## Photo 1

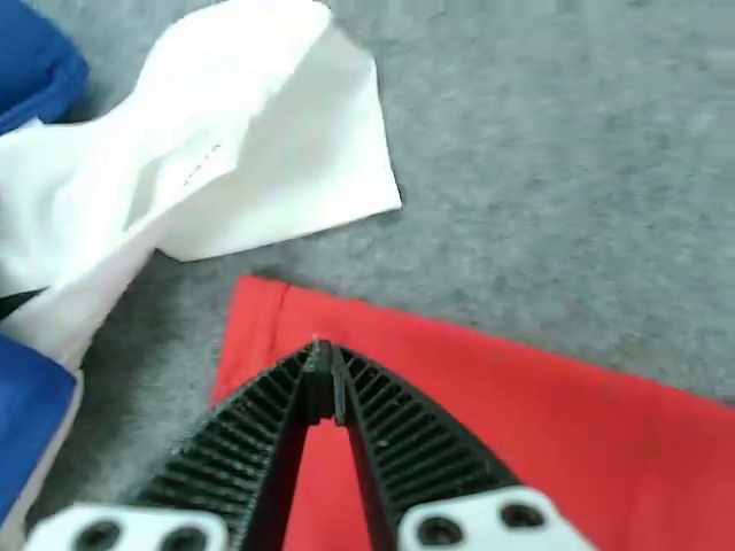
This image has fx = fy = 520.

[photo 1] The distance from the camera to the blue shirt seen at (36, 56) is 19.2cm.
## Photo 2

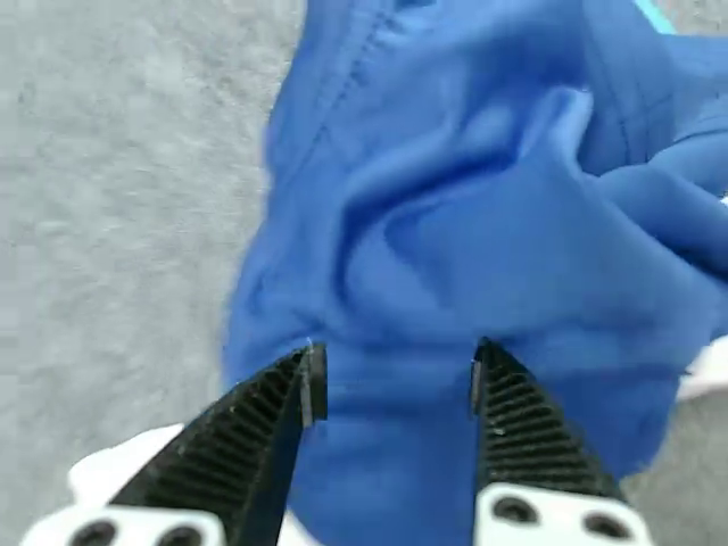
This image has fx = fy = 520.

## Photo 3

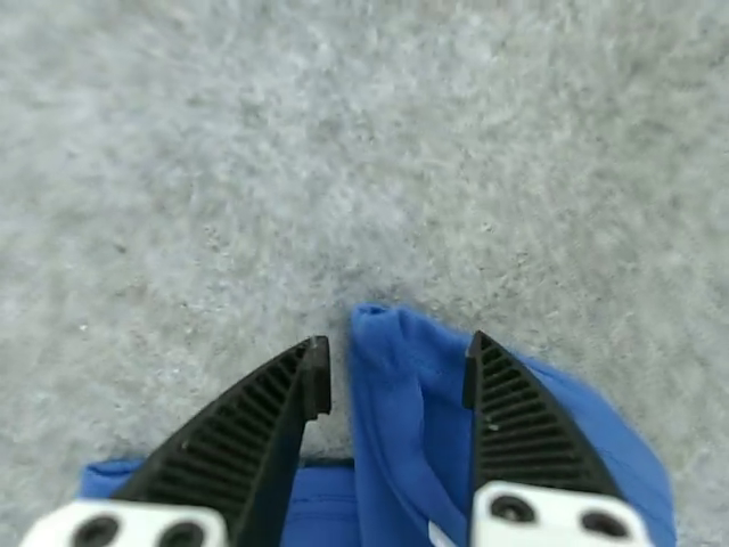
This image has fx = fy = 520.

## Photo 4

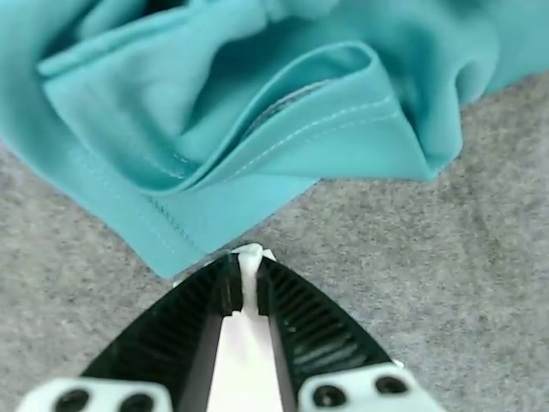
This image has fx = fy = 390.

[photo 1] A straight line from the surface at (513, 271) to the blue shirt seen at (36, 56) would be 19.7cm long.
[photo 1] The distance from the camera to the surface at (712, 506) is 19.9cm.
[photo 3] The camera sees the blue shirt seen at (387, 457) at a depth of 13.6cm.
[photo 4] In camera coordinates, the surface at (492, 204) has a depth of 12.4cm.
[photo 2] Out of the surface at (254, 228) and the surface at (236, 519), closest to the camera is the surface at (236, 519).
